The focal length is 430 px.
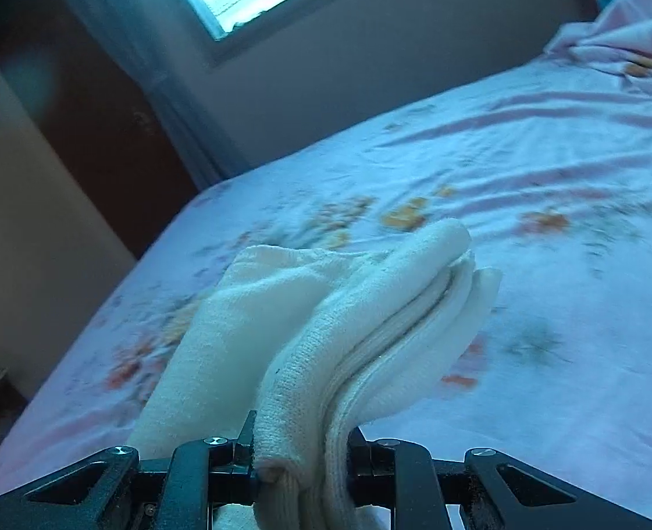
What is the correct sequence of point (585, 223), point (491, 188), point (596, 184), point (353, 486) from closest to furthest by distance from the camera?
point (353, 486) < point (585, 223) < point (596, 184) < point (491, 188)

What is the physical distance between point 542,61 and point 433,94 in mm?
832

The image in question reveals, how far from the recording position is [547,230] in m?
0.39

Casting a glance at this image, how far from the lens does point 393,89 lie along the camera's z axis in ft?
5.57

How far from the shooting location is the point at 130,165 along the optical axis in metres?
2.26

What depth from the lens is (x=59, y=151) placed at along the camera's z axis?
7.728 feet

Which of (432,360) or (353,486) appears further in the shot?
(432,360)

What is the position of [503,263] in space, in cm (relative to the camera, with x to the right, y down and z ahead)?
(16.6, -0.4, 38.5)

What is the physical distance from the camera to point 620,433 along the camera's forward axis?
7.91 inches

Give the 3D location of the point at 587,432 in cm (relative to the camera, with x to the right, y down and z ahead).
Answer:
(16.1, 9.5, 21.5)

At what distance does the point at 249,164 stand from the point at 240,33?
2.130 ft

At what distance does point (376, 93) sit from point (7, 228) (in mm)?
2137

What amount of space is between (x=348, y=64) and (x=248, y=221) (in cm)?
111.1

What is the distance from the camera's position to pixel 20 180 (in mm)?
2177

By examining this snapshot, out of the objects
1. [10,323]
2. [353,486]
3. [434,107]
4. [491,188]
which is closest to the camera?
[353,486]

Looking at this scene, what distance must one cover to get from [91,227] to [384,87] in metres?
2.02

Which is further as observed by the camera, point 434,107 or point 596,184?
point 434,107

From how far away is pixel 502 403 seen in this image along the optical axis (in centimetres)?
26.8

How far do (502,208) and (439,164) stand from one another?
20.6 cm

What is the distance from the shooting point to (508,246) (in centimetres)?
40.2

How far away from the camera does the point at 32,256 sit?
2.17 metres

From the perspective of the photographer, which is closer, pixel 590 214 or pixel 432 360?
pixel 432 360

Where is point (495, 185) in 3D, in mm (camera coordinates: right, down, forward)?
(209, -101, 506)
